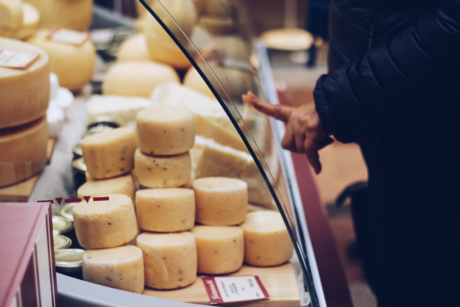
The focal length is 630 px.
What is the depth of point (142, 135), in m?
1.009
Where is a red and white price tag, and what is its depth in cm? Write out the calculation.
Position in the image: (234, 289)
Opposite edges: (204, 287), (266, 290)
Size in the image = sqrt((266 - 204)^2 + (290 - 287)^2) = 62 px
True size: about 9.7 cm
Depth = focal length * true size / size in the image = 630 * 9.7 / 62 = 98.6 cm
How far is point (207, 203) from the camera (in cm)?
104.0
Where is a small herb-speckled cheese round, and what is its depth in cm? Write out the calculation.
Position in the image: (105, 222)
Opposite edges: (75, 229), (135, 215)
Size in the image = sqrt((135 - 75)^2 + (229 - 215)^2) = 62 px
True size: about 9.3 cm
Depth = focal length * true size / size in the image = 630 * 9.3 / 62 = 94.5 cm
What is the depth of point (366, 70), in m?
1.046
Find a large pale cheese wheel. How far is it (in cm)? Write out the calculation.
Position in the image: (137, 77)
Opposite edges: (102, 84), (176, 73)
Size in the image = sqrt((176 - 102)^2 + (84 - 73)^2) = 75 px
True size: about 17.9 cm
Depth = focal length * true size / size in the image = 630 * 17.9 / 75 = 150.4 cm
